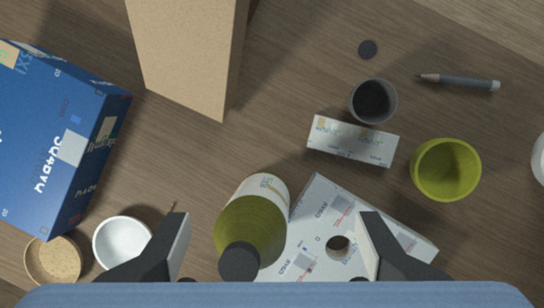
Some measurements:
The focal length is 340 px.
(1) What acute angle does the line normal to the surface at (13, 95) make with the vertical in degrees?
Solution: 0
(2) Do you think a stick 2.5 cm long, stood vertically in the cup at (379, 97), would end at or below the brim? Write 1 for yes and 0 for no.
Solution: 1
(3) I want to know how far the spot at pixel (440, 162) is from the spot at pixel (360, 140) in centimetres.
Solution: 10.0
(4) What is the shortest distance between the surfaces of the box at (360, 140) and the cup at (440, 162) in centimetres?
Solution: 1.9
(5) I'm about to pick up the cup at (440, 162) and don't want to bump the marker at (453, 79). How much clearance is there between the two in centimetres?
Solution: 6.4
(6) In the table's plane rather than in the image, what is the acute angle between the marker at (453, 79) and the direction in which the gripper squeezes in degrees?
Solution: 8
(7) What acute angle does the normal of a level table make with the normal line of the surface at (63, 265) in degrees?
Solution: 0
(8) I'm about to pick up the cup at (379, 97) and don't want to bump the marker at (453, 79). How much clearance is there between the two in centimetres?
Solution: 4.3
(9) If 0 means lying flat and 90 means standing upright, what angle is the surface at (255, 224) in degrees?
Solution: 63
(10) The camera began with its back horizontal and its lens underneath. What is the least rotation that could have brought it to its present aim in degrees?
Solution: 9
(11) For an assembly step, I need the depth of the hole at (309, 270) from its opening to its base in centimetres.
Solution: 0.4
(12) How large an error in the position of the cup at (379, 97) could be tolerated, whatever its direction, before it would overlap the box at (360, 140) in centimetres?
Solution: 0.8
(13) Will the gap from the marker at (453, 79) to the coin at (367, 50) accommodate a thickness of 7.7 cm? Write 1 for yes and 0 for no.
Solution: 0
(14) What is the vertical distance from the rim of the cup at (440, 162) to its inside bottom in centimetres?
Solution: 4.5
